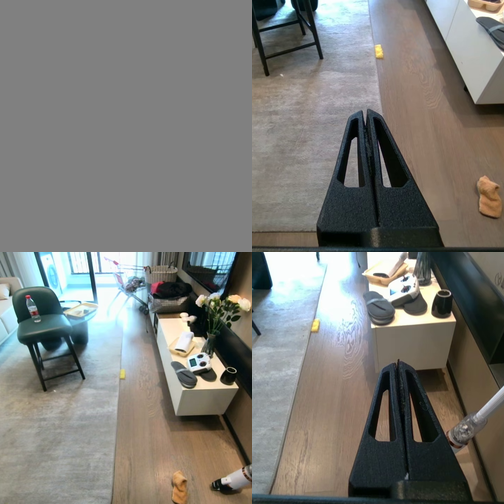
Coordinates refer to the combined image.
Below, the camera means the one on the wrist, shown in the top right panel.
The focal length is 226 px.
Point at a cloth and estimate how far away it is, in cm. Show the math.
Pixel: (489, 197)
Opposite edges: (487, 176), (491, 217)
Size in the image = √((491 - 487)² + (217 - 176)²) = 41 px
Real size ≈ 16.9 cm
Depth = focal length · real size / size in the image = 226 · 16.9 / 41 = 93.2 cm
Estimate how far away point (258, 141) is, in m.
1.21
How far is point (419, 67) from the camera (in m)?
1.53
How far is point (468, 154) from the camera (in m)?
1.12
